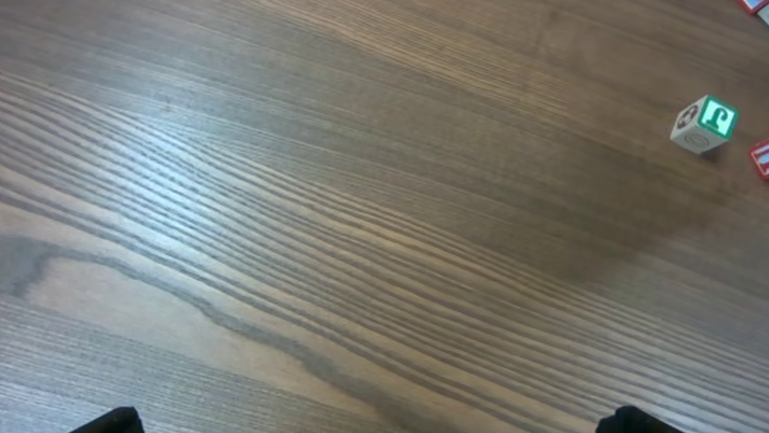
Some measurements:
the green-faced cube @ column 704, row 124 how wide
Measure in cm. Around 4.1 cm across.
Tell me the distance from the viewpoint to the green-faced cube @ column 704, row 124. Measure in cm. 37.4 cm, roughly.
